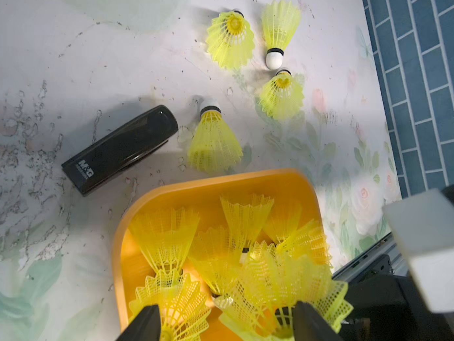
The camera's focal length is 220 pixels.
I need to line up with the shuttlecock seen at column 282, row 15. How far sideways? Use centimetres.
The left/right gap between the gripper fingers and the shuttlecock seen at column 282, row 15 measures 8.4 cm to the right.
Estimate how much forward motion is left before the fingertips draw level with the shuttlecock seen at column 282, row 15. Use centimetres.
Measured along the approach axis, the fingertips are short of the shuttlecock seen at column 282, row 15 by 33.6 cm.
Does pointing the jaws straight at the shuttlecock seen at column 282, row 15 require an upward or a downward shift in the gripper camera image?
From the wrist cam's viewpoint, getting the tool on the shuttlecock seen at column 282, row 15 means going up.
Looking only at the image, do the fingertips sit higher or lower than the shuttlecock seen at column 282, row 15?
The fingertips are lower in the image.
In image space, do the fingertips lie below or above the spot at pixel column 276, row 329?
In the camera image, the fingertips are above the spot at pixel column 276, row 329.
